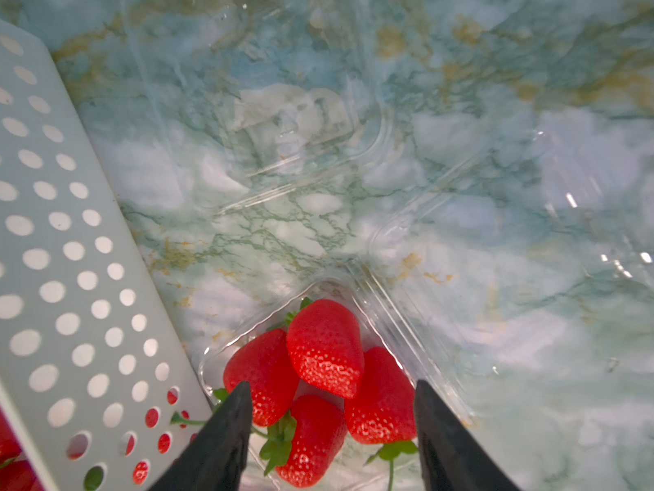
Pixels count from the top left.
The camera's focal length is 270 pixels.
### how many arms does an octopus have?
an octopus has eight arms.

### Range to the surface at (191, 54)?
It's 5.6 inches away.

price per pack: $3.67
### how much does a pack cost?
$3.67

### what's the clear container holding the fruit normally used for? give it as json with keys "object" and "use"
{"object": "clear plastic container", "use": "holding and storing fruit"}

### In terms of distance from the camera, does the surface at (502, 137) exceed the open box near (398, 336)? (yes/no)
No

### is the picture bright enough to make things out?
yes, it's well lit

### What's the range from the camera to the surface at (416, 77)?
I'd estimate 5.1 inches.

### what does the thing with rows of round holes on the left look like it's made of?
white plastic

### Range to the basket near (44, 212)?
5.0 inches.

